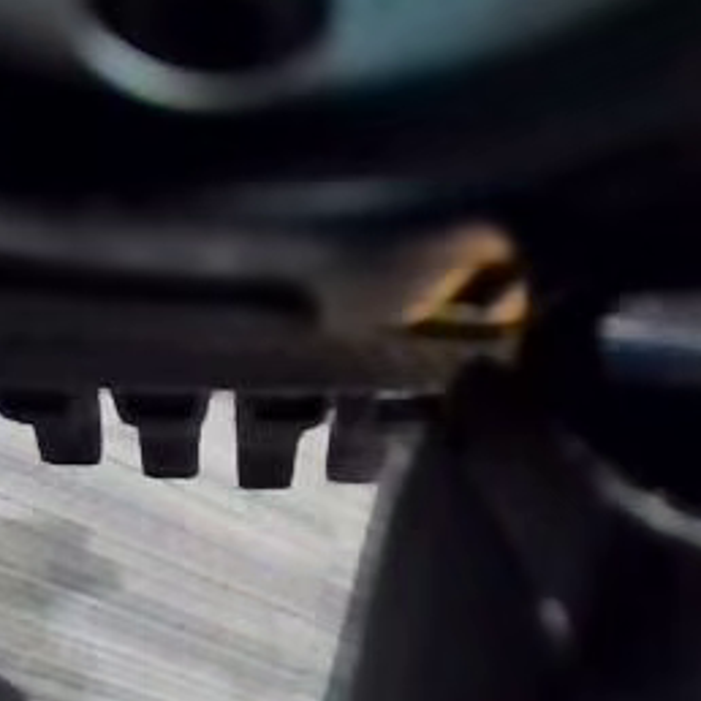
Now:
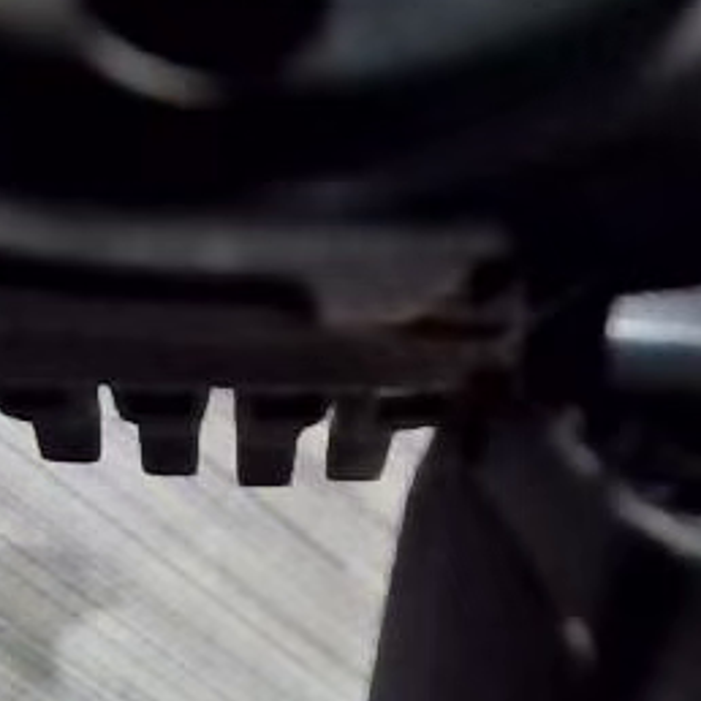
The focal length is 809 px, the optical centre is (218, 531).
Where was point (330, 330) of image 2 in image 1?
on the gripper
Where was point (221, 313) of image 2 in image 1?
on the gripper
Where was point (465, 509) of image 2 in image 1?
on the gripper
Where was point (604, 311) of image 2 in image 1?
on the gripper
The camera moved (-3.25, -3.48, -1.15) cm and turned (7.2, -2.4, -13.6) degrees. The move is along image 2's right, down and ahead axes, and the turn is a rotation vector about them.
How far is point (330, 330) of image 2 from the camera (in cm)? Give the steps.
In image 1: it moves with the camera, so can't triangulate
Depth by eye ≈ 5.7 cm
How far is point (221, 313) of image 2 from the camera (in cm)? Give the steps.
In image 1: it moves with the camera, so can't triangulate
Depth by eye ≈ 5.6 cm
